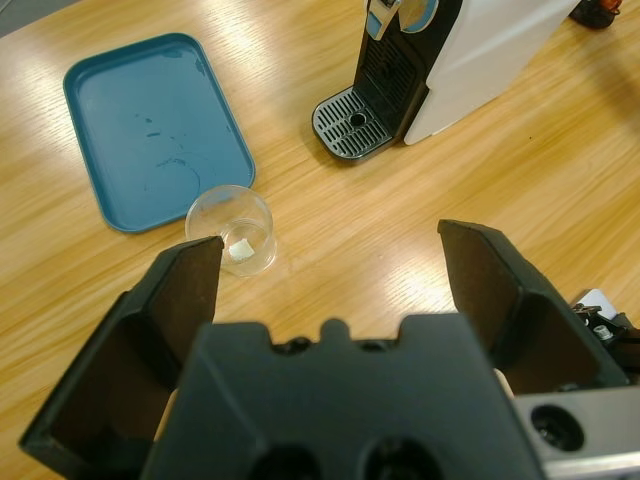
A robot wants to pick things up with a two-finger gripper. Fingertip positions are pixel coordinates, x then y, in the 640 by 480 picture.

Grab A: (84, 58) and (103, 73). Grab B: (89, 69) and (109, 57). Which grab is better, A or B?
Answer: A

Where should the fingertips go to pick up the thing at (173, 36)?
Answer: [[214, 110], [236, 103]]

